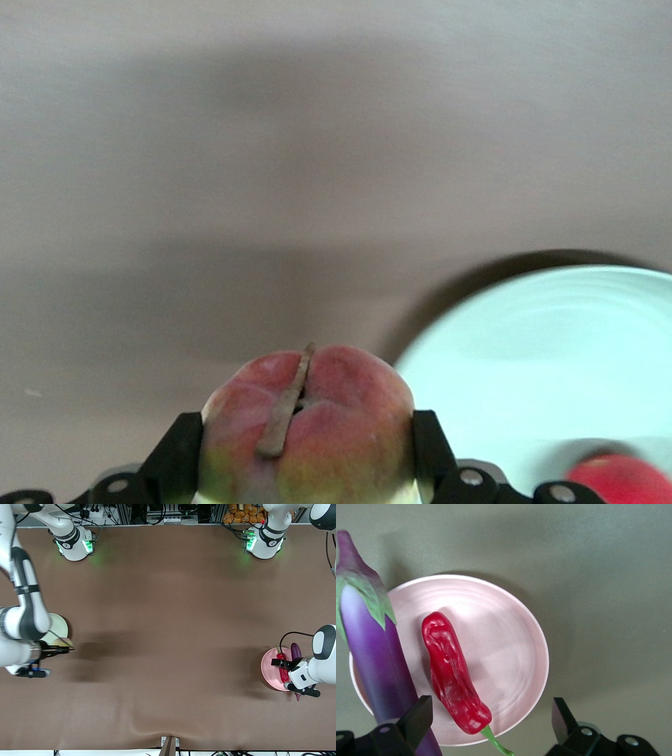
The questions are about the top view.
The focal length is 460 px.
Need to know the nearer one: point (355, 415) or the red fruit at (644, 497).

It's point (355, 415).

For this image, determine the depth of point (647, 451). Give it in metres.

Depth: 0.295m.

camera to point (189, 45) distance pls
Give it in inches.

Its depth is about 9.1in.

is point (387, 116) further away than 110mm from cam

yes

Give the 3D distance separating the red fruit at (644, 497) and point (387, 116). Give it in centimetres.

~25.9cm

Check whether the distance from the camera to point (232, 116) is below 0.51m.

yes

